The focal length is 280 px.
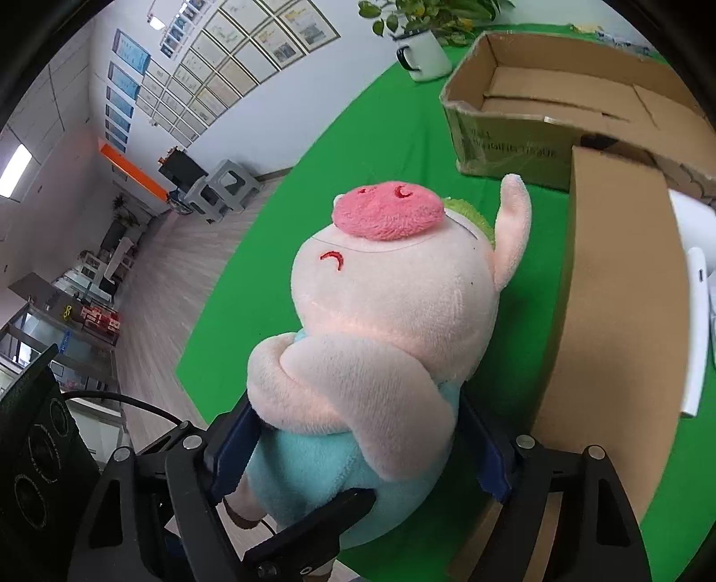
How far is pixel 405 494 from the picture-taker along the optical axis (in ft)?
0.253

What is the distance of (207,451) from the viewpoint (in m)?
0.061

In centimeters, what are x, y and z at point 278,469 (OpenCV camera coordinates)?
(-2.7, 5.6, 8.0)

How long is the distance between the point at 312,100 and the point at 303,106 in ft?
0.371

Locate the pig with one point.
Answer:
[394,323]

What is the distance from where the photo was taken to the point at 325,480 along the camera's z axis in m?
0.072

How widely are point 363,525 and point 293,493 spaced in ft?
0.095

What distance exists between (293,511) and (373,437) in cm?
4.5

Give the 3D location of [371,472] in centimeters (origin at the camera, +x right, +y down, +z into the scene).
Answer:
(0.5, 5.1, 7.3)

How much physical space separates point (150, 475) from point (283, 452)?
46 mm

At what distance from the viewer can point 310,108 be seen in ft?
5.207

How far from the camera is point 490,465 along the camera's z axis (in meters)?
0.064

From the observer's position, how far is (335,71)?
4.001ft

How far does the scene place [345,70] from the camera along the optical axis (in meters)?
1.196

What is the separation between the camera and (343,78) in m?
1.258
